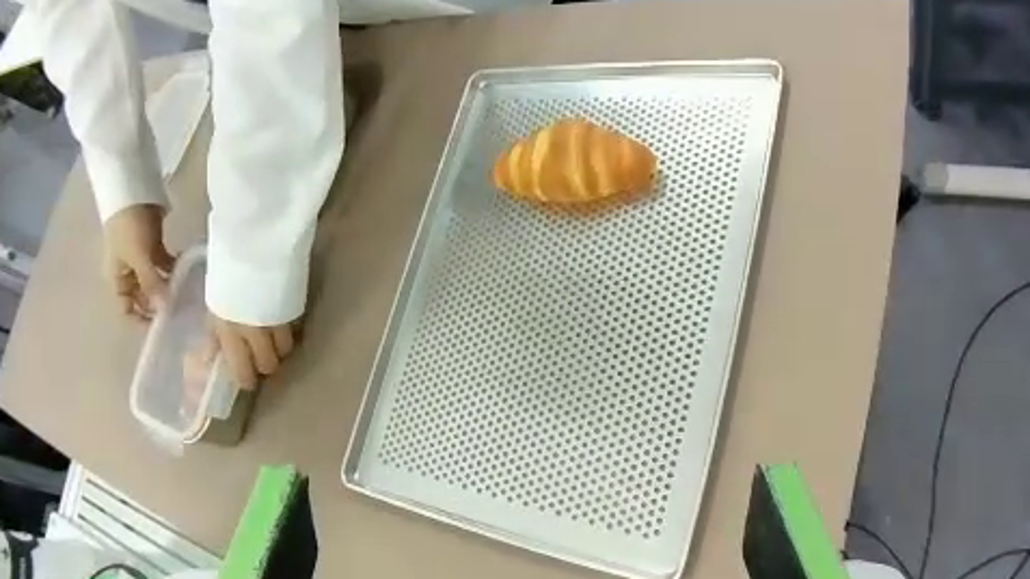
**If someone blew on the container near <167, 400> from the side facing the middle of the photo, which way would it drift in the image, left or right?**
left

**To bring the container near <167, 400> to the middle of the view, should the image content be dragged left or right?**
right

